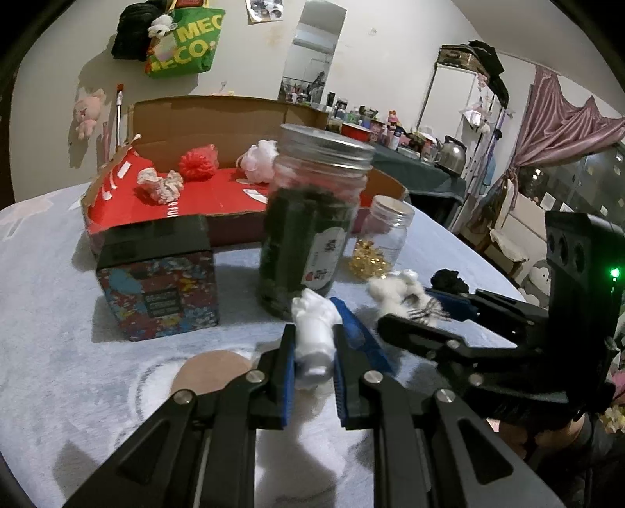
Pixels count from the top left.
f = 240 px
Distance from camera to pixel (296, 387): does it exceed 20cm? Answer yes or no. no
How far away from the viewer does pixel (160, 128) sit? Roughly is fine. 29cm
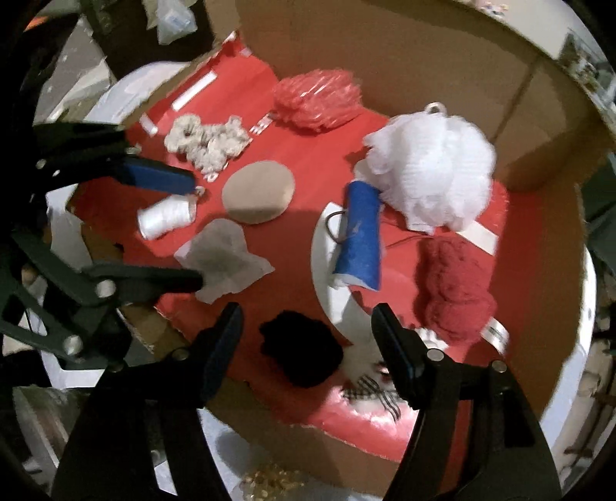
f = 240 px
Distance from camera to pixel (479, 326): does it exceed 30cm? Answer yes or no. no
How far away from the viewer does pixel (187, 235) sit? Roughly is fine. 17cm
